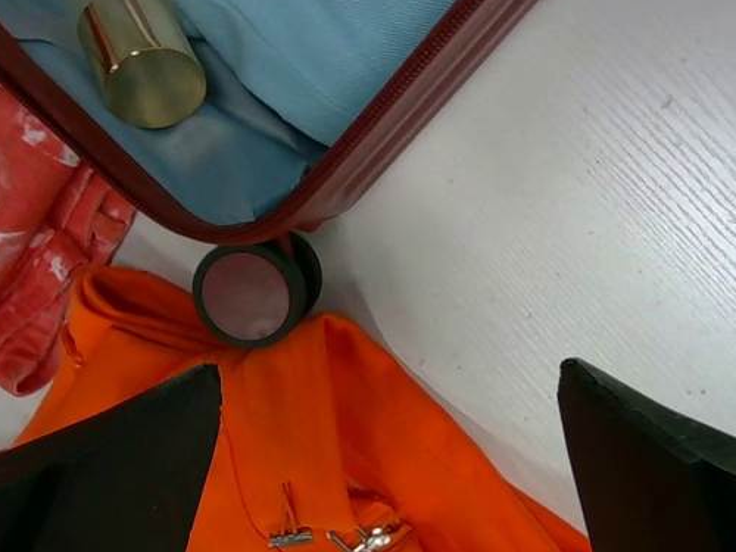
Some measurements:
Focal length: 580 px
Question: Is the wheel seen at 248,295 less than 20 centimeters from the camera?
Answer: nope

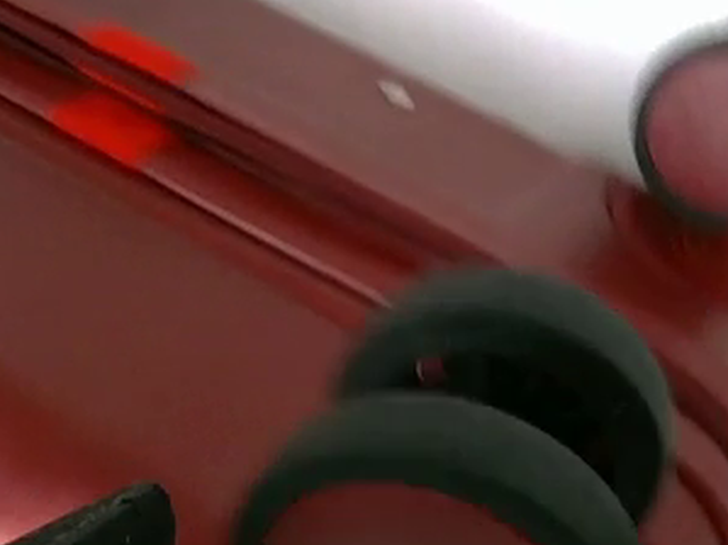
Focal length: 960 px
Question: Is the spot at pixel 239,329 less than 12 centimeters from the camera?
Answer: nope

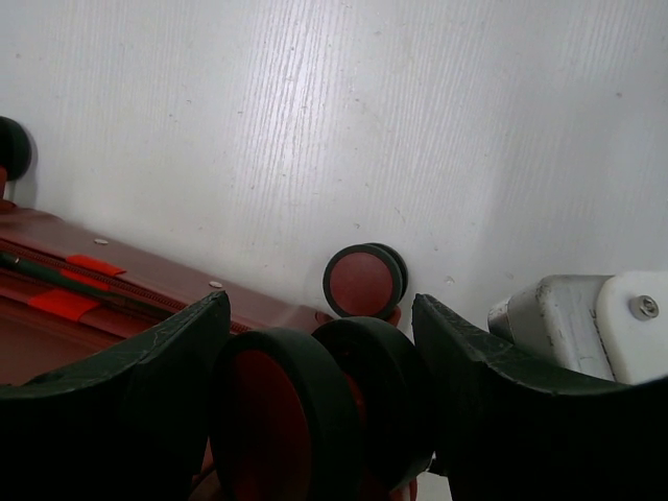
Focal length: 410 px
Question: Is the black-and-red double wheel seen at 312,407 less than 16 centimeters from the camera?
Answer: yep

